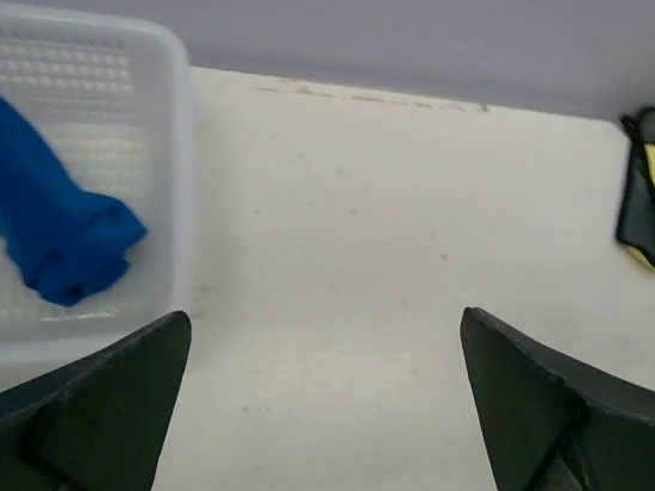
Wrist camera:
To bring the tool in line with the blue towel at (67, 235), nudge it left.
Only counting the approach direction, the blue towel is forward of the fingertip plane by 6 inches.
Measured from the fingertips, the white basket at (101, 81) is 14 inches away.
